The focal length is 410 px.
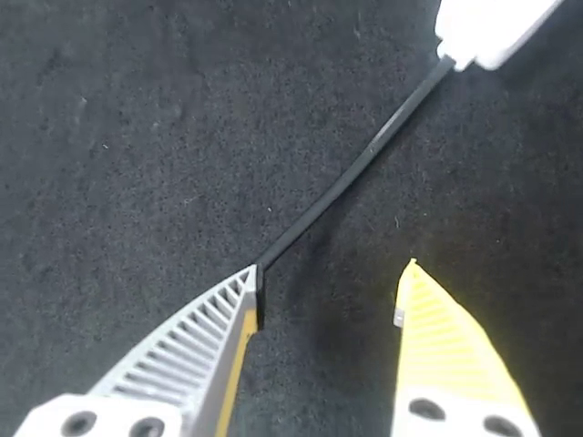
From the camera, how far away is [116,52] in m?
0.176

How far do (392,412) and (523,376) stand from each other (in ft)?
0.140

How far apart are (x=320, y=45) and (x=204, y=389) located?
0.428 ft

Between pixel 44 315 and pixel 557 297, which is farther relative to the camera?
pixel 44 315

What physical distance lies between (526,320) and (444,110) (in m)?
0.075

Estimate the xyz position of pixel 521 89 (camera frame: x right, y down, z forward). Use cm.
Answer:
(8.3, -4.3, 14.4)

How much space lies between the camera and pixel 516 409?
7.1 cm

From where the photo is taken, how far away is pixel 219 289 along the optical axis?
0.115 meters

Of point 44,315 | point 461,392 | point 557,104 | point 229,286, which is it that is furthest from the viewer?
point 44,315

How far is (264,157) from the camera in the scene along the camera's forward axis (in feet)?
0.515

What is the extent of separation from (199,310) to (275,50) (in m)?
0.107

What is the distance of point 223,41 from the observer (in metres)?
0.168

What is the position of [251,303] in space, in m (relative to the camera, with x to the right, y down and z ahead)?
(-0.008, 0.025, 0.115)

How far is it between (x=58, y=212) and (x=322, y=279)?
0.110m

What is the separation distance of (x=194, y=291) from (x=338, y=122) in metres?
0.082

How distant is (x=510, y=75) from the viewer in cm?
14.6

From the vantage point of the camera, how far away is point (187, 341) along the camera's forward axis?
9.5 centimetres

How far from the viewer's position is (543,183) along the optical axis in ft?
0.454

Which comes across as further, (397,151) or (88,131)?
(88,131)

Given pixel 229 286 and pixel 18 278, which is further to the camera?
pixel 18 278

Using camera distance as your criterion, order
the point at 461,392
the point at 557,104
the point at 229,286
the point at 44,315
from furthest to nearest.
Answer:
the point at 44,315 > the point at 557,104 > the point at 229,286 > the point at 461,392

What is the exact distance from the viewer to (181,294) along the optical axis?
154 millimetres

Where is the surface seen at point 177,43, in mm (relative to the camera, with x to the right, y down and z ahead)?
(-43, -70, 172)
